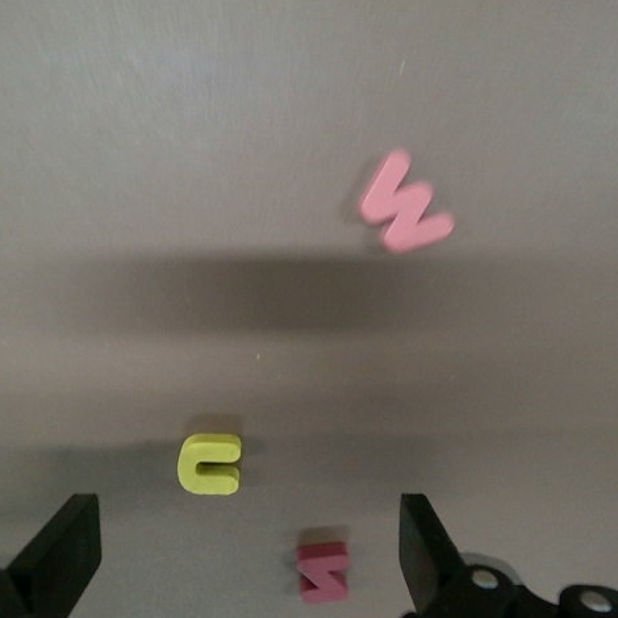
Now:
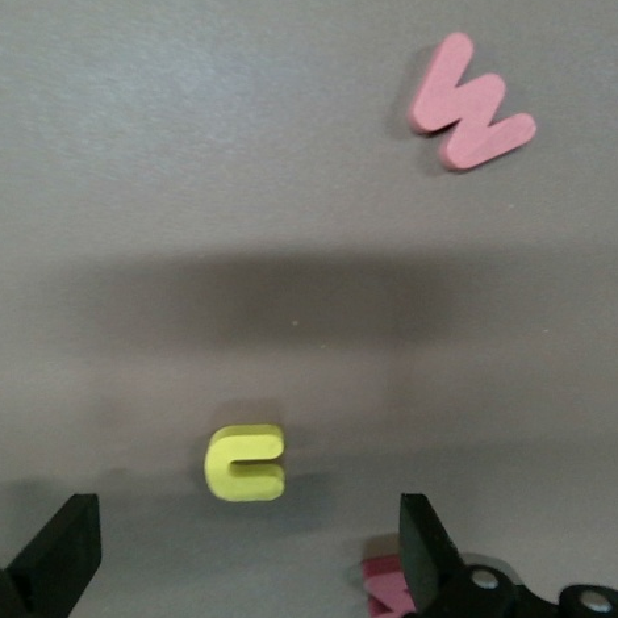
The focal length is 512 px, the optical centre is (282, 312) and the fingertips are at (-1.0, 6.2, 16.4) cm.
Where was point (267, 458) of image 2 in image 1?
[227, 461]
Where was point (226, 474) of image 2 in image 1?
[194, 471]
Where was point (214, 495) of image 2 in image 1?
[183, 487]
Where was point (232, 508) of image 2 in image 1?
[195, 498]
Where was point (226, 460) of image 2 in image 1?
[195, 461]
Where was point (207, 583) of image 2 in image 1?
[170, 558]
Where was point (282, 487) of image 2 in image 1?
[237, 485]
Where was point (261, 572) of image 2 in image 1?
[214, 552]
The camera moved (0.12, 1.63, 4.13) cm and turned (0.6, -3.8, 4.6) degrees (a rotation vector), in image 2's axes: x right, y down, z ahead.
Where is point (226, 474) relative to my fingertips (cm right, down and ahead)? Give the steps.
Same point in image 1: (194, 471)
Lens distortion: small
With the camera's turn undone = (194, 471) rotated by (-0.6, 3.8, -4.6) degrees = (241, 481)
Parallax in x = 241 − 226 = 15 px
Pixels from centre = 241 − 282 = -41 px
Depth = (focal length × move right − pixels from centre × move ahead) ÷ parallax = (512 × 0.12 − (-41) × 4.13) ÷ 15 = (61.44 − (-169.33)) ÷ 15 = 230.77 ÷ 15 = 15.4 cm
Right of the camera = (x − centre x) × depth ÷ focal length = (226 − 282) × 15.4 ÷ 512 = -1.7 cm
Down from the camera = (y − centre y) × depth ÷ focal length = (474 − 312) × 15.4 ÷ 512 = 4.9 cm
From the fingertips = (right, down, depth) − fingertips = (-1.7, 4.9, 15.4) − (-1.0, 6.2, 16.4) = (-0.7, -1.3, -1.0) cm
Between the fingers? maybe
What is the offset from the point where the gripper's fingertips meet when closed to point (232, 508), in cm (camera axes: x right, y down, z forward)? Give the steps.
Same point in image 1: (195, 498)
Lens distortion: small
With the camera's turn undone = (195, 498) rotated by (-0.6, 3.8, -4.6) degrees = (245, 508)
Parallax in x = 245 − 232 = 13 px
Pixels from centre = 245 − 282 = -37 px
Depth = (focal length × move right − pixels from centre × move ahead) ÷ parallax = (512 × 0.12 − (-37) × 4.13) ÷ 13 = (61.44 − (-152.81)) ÷ 13 = 214.25 ÷ 13 = 16.5 cm
Right of the camera = (x − centre x) × depth ÷ focal length = (232 − 282) × 16.5 ÷ 512 = -1.6 cm
Down from the camera = (y − centre y) × depth ÷ focal length = (508 − 312) × 16.5 ÷ 512 = 6.3 cm
From the fingertips = (right, down, depth) − fingertips = (-1.6, 6.3, 16.5) − (-1.0, 6.2, 16.4) = (-0.6, 0.1, 0.1) cm
Between the fingers? yes
